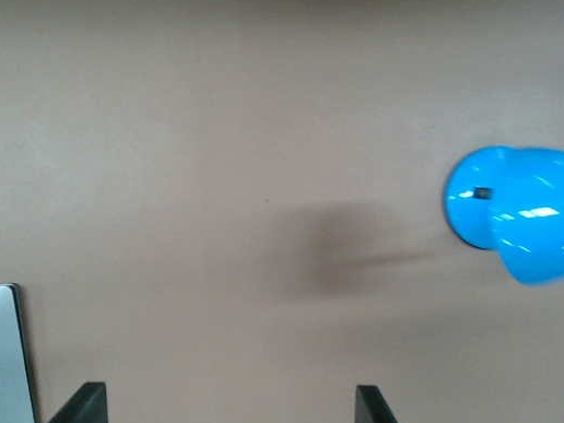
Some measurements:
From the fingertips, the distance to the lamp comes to 282mm.
